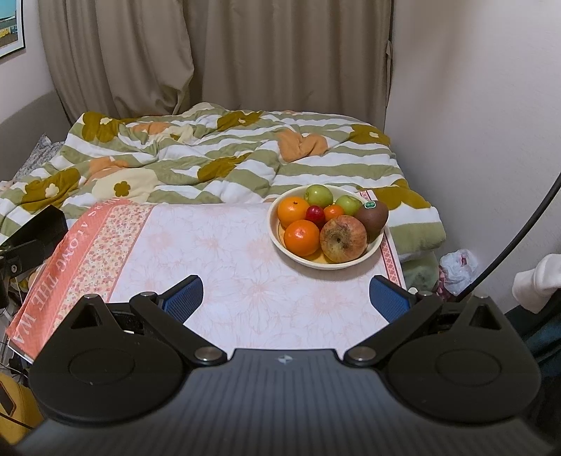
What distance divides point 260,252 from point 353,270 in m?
0.157

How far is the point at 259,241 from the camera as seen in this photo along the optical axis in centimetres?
45.3

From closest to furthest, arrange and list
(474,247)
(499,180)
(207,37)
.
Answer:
(499,180), (474,247), (207,37)

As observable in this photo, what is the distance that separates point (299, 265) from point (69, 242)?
1.581 feet

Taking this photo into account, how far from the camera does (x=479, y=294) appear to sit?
642mm

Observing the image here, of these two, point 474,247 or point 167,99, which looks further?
point 167,99

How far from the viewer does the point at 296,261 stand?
1.256ft

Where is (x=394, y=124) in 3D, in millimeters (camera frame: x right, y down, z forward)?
(599, -497, 1278)

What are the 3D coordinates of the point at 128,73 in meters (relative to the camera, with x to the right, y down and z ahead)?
(-0.904, -0.832, 1.162)

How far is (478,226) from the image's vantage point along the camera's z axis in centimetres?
68.3

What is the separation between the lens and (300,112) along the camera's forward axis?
4.598 ft

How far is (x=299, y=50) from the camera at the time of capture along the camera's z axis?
1256mm

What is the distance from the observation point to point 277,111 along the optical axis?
4.987 feet

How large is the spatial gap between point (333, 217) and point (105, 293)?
0.410 m

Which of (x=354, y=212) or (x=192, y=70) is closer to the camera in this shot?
(x=354, y=212)

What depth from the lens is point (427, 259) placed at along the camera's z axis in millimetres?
684

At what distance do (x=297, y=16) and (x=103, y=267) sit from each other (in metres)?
1.422

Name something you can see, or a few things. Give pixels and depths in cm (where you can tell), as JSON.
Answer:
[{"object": "cream bowl", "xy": [322, 257]}, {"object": "rumpled striped flower quilt", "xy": [210, 154], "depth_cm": 104.7}, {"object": "blemished apple", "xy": [343, 239], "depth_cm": 37.3}, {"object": "black cable", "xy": [519, 239]}, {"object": "pink floral cloth", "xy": [217, 253], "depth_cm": 43.1}, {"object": "small tangerine", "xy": [334, 211]}]
